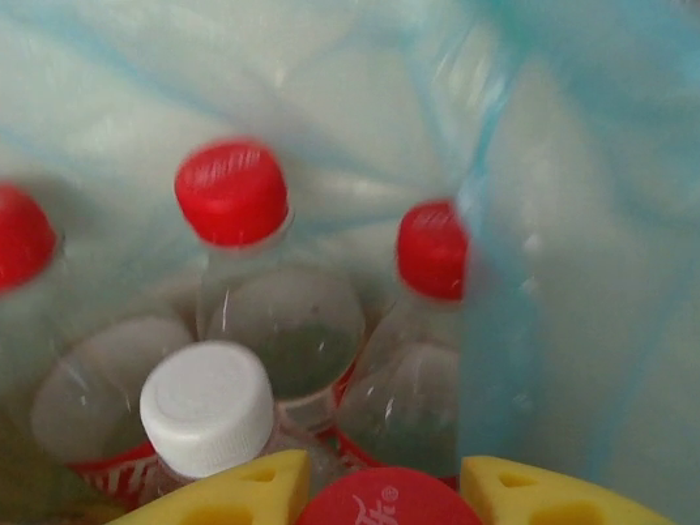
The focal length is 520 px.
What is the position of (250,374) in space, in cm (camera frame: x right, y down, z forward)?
(-2.5, 2.9, 13.1)

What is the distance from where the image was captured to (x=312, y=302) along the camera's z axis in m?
0.181

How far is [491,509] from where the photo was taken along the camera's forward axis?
2.81 inches

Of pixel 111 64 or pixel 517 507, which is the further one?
pixel 111 64

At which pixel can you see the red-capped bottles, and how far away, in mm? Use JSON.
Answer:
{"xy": [230, 191], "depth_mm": 141}

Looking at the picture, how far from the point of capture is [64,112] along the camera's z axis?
13.8cm

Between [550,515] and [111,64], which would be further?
[111,64]

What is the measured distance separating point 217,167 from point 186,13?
3.8cm

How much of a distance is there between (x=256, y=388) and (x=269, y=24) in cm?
9.0

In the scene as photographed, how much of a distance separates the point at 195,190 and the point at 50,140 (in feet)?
0.137

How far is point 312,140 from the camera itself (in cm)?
15.0

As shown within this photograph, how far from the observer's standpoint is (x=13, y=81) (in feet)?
0.423

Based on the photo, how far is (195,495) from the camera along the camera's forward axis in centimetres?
7.3

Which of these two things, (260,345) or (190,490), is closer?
(190,490)

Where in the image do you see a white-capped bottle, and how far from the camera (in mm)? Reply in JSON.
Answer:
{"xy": [206, 406], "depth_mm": 123}

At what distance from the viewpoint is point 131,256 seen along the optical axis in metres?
0.173

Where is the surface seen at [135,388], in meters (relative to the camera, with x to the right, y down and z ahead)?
(-0.070, 0.041, 0.168)

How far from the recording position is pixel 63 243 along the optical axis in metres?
0.153
